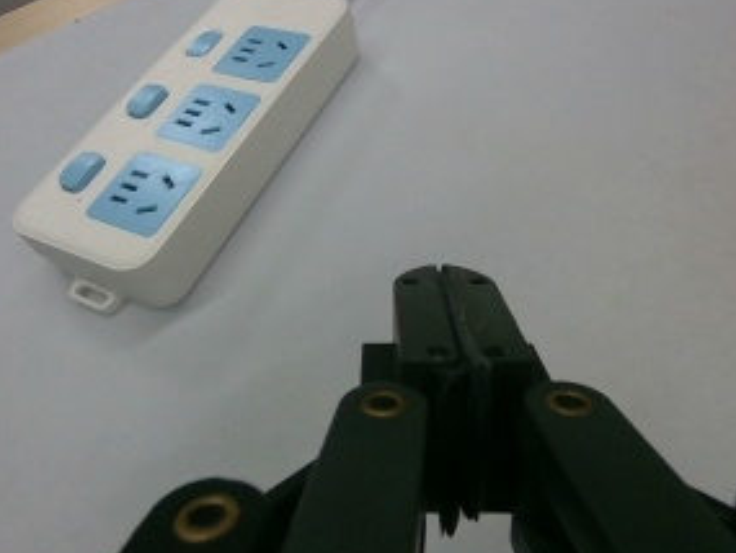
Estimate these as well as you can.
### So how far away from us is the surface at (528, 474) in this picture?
By my estimate, the surface at (528, 474) is 7 cm from the camera.

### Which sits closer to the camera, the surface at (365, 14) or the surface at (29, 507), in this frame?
Comparing the surface at (365, 14) with the surface at (29, 507), the nearer to the camera is the surface at (29, 507).

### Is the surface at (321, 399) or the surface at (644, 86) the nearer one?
Comparing how far the surface at (321, 399) and the surface at (644, 86) are from the camera, the nearer is the surface at (321, 399).

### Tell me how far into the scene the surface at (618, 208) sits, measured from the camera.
The range from the camera to the surface at (618, 208) is 21 cm.

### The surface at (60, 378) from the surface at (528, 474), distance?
Measured point to point, the surface at (60, 378) and the surface at (528, 474) are 19 cm apart.

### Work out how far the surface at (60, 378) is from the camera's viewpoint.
The surface at (60, 378) appears at a camera distance of 21 cm.

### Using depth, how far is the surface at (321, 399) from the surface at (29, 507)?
As the crow flies, the surface at (321, 399) to the surface at (29, 507) is 10 cm.

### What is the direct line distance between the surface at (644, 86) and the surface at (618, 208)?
Taking depth into account, the surface at (644, 86) and the surface at (618, 208) are 7 cm apart.

